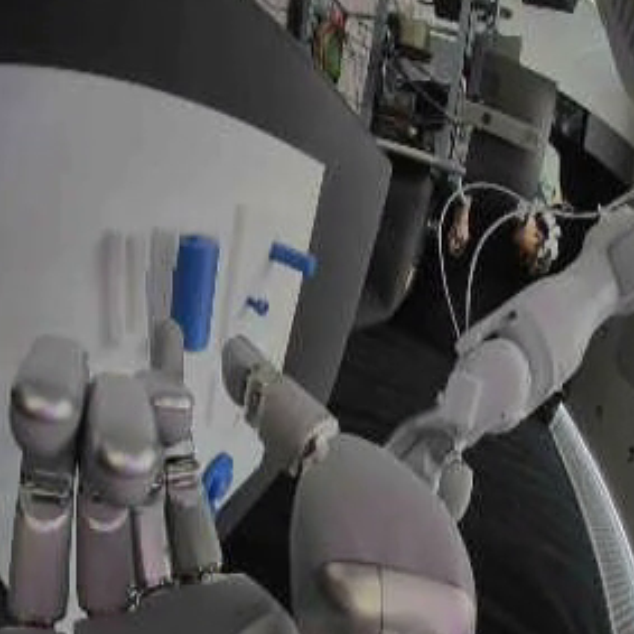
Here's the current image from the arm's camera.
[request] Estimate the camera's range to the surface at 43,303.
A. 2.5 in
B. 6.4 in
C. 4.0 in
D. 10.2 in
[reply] C. 4.0 in
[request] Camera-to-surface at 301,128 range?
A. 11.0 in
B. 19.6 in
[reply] A. 11.0 in
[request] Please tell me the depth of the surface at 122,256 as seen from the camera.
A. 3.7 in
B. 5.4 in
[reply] B. 5.4 in
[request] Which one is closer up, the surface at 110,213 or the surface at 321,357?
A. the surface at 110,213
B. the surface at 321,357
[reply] A. the surface at 110,213
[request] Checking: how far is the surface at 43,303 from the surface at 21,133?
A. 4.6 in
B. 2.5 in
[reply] B. 2.5 in
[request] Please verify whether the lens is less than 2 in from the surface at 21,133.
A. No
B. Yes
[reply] A. No
